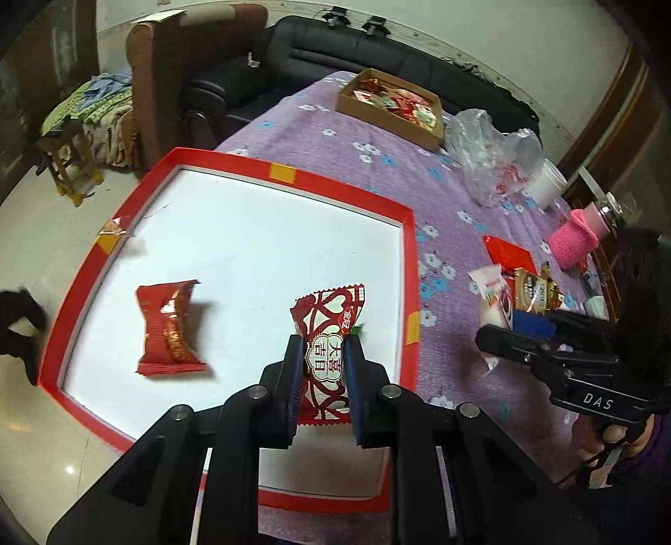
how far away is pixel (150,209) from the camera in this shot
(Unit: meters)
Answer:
Approx. 0.202 meters
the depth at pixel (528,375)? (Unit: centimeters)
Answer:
Approx. 22.0 centimeters
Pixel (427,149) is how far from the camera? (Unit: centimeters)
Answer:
Approx. 40.4 centimeters
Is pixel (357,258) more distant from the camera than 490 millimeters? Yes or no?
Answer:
No
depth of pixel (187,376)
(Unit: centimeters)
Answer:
Approx. 14.6 centimeters
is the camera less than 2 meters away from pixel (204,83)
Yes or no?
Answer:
Yes
